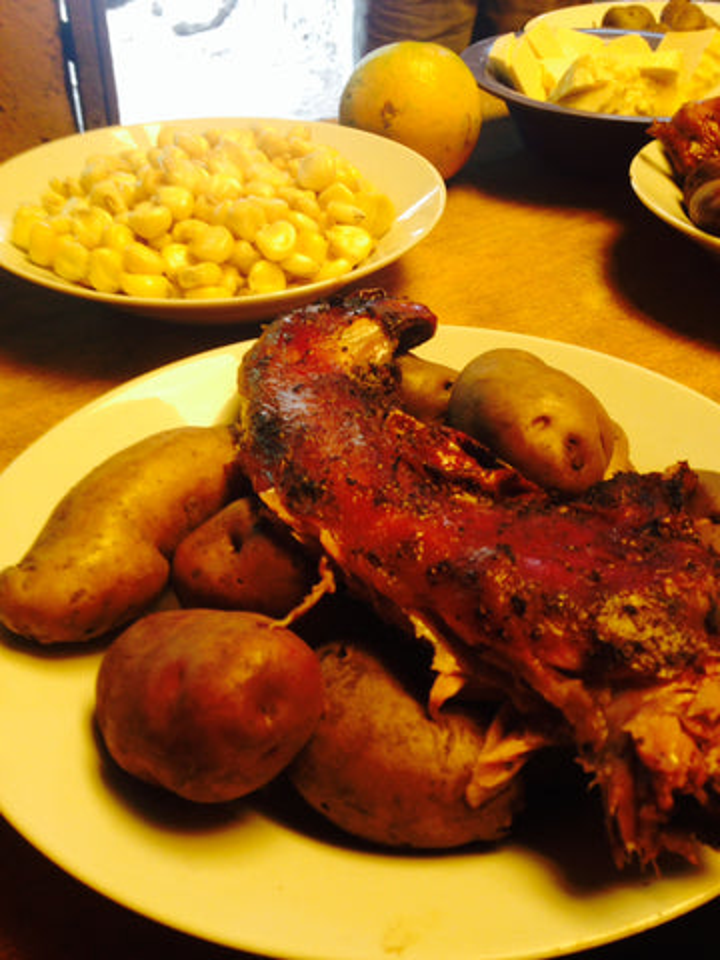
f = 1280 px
With the potato seen at (397, 761) set to zero depth, the surface at (467, 191) sits at 336 millimeters.
From the camera's viewpoint, the farther of the yellow lemon and the surface at (713, 619) is the yellow lemon.
Looking through the camera, the dark oval bowl seen at (567, 123) is about 699 millimeters away.
Relative to the camera, the surface at (449, 735) sits at a depth of 414 millimeters.
Seen from the camera, the surface at (379, 441) lies at a depth of 457 millimeters.
A string stretched from the potato seen at (397, 761) to the surface at (379, 441) would measure 114 millimeters.
